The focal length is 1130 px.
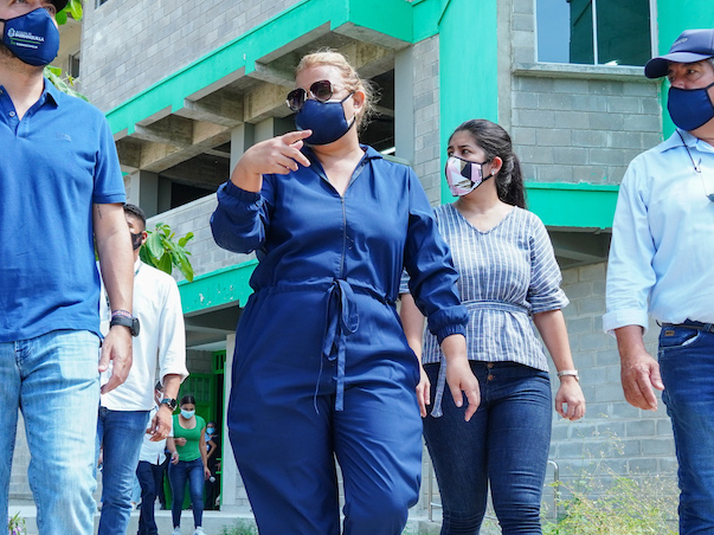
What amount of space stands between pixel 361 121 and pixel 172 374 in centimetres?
253

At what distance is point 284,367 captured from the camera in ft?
11.7

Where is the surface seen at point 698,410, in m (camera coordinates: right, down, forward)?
(1.08, 0.45, 3.60)

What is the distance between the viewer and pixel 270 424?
3.55 m

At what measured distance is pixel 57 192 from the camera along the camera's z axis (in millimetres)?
3434

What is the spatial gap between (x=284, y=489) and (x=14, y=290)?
1016mm

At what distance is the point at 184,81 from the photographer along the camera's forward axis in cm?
1874

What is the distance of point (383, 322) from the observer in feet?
12.0

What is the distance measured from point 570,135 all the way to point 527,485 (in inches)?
356

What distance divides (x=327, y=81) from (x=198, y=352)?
19.4 m

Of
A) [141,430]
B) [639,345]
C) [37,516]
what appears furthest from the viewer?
[141,430]

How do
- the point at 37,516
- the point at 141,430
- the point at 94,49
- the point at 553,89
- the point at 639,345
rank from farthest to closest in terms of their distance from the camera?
the point at 94,49
the point at 553,89
the point at 141,430
the point at 639,345
the point at 37,516

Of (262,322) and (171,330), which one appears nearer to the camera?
(262,322)

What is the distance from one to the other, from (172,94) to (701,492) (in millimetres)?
16438

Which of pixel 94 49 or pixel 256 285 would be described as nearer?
pixel 256 285

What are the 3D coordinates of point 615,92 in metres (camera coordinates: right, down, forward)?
(2.85, -1.92, 12.70)

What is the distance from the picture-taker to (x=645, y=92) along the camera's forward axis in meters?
12.8

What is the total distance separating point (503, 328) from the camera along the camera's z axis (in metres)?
4.12

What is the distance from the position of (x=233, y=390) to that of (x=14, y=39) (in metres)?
1.28

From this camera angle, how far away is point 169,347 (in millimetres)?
6120

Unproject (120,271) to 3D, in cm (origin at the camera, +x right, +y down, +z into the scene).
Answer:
(-76, 1, 362)

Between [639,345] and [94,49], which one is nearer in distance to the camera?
[639,345]

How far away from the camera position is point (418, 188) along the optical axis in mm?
4000
